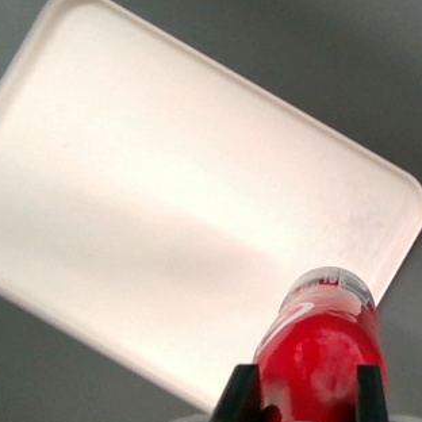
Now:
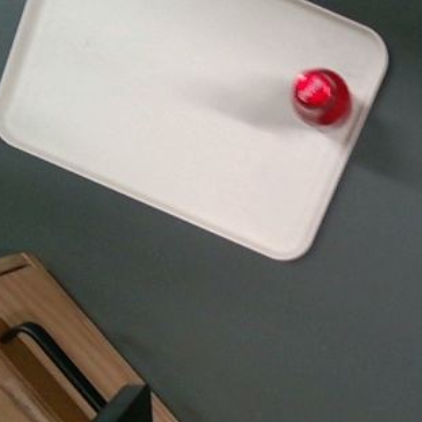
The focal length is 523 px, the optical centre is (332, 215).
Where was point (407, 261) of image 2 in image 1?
out of view
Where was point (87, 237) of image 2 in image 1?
[25, 382]
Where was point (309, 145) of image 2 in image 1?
hidden
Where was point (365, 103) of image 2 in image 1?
[395, 258]
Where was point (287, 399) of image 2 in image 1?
out of view
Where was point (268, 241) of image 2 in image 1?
hidden
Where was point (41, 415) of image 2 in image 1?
out of view
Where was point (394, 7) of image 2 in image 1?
out of view
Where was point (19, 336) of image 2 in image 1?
out of view
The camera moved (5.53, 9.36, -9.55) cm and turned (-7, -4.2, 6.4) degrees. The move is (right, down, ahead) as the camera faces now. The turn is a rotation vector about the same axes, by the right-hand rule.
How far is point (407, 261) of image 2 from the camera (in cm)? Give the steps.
Same point in image 1: out of view, so can't triangulate
Depth ≈ 58.2 cm
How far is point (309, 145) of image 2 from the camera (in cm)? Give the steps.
Same point in image 1: hidden, so can't triangulate
Depth ≈ 56.8 cm
